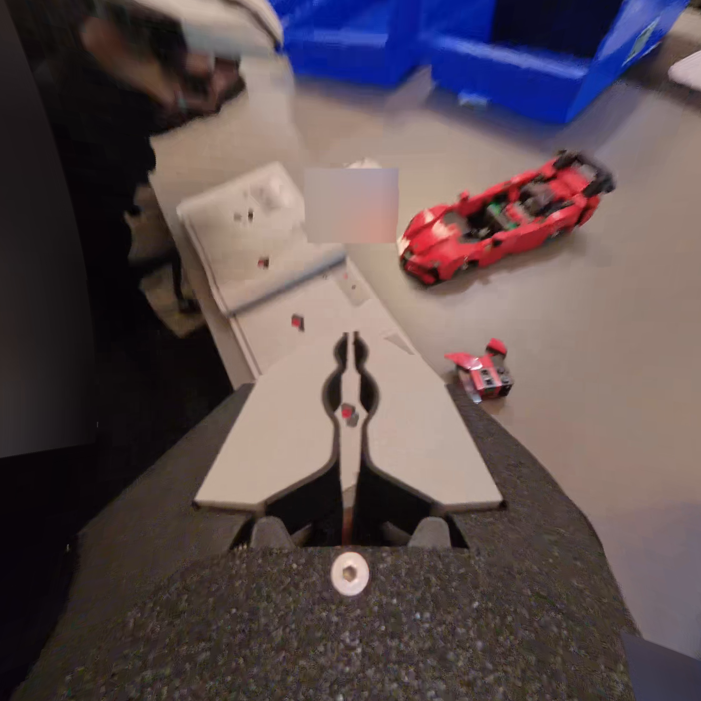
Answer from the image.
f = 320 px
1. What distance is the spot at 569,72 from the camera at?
Close to 30.7 centimeters.
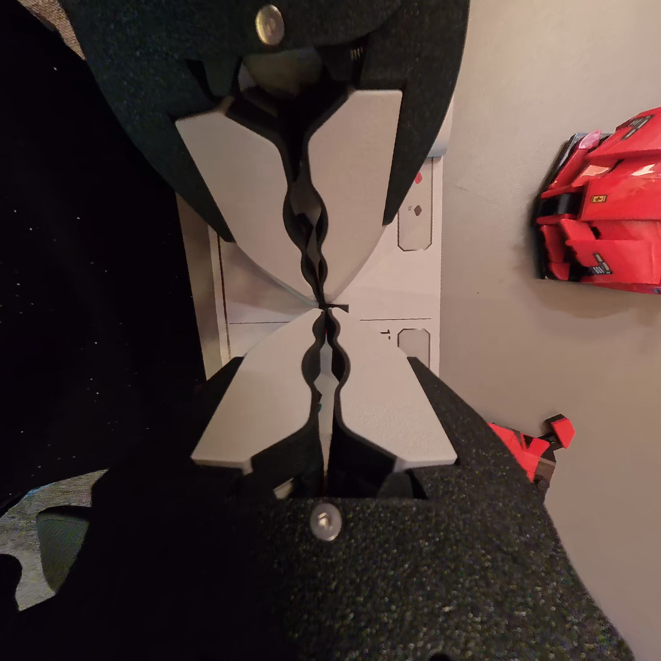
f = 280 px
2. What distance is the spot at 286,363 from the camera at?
Close to 9.2 centimeters.
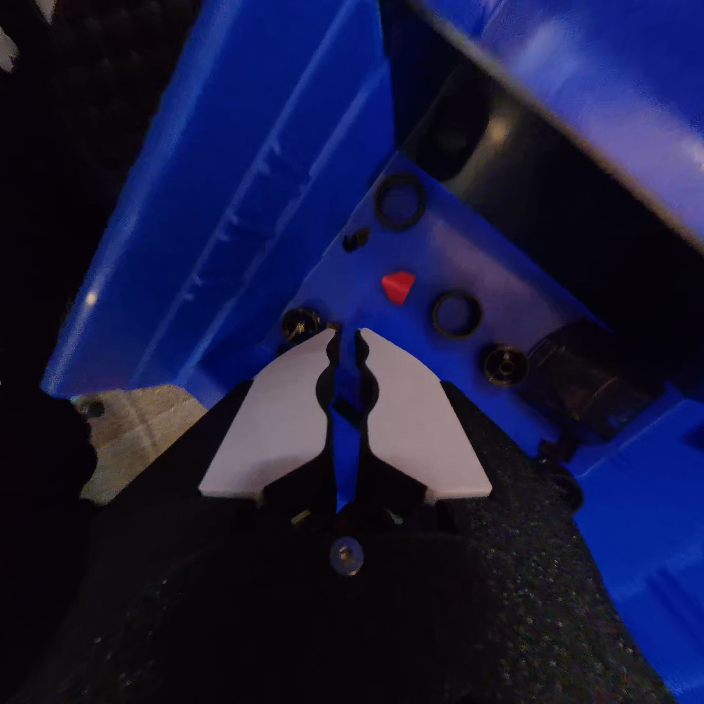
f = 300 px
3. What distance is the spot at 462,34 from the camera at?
Close to 6.8 centimeters.
